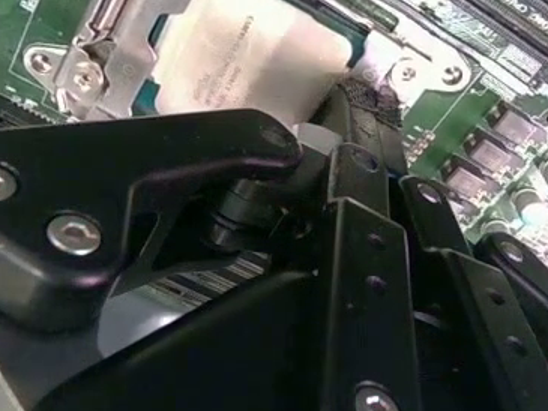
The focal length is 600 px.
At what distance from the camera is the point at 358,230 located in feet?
0.300

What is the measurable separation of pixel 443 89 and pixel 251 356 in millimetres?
108

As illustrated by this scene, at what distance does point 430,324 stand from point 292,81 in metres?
0.080

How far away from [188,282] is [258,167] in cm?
9.9

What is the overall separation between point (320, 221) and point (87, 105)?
90 mm

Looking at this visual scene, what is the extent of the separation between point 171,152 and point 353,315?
38 millimetres

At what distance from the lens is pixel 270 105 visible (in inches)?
6.11

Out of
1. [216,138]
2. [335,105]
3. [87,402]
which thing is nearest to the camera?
[87,402]

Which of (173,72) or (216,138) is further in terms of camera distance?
(173,72)

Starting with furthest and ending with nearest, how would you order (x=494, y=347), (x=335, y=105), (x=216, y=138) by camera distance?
1. (x=335, y=105)
2. (x=216, y=138)
3. (x=494, y=347)

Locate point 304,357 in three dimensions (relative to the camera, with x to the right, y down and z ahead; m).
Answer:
(0.004, 0.018, 0.073)

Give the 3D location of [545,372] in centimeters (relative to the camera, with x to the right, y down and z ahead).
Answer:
(3.7, 2.3, 8.1)

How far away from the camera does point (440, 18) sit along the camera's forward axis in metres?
0.144

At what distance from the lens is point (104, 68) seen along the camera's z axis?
15.4 cm

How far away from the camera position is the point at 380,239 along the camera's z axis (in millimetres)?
92

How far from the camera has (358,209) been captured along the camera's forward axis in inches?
3.81

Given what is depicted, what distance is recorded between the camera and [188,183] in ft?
0.309

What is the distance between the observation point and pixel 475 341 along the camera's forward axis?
3.27 inches

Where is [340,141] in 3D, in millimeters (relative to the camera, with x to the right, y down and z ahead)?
(15, -14, 131)

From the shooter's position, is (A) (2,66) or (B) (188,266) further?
(A) (2,66)

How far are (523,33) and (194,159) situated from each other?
0.099 m

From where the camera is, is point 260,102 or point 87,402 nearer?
point 87,402

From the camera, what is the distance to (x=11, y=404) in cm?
6.4
